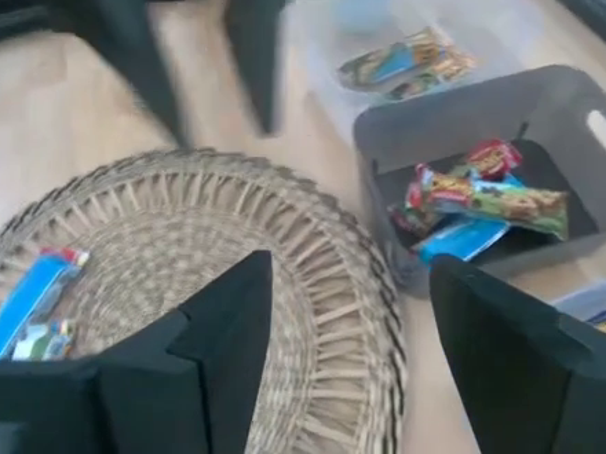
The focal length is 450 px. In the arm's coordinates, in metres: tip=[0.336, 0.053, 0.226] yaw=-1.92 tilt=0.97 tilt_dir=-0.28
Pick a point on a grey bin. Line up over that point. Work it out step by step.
Grey bin: pixel (481, 200)
Where the gripper would land: (355, 432)
Offset right in the picture: about 0.106 m
Offset up in the picture: about 0.156 m
Picture right, in the arm's axes = (cos(yaw), sin(yaw)) = (cos(-1.92), sin(-1.92)) = (-0.342, -0.940)
Picture up, in the arm's axes = (-sin(yaw), cos(yaw)) = (0.940, -0.342)
Move = offset right * picture right + offset up * picture up = 0.106 * (-0.342, -0.940) + 0.156 * (0.940, -0.342) = (0.110, -0.153) m
New position = tip + move = (0.336, 0.053) + (0.110, -0.153) = (0.446, -0.100) m
Distance to move = sqrt(0.110^2 + (-0.153)^2) = 0.188 m
Lined up before the move (within 0.02 m)? 0.188 >= 0.02, so no
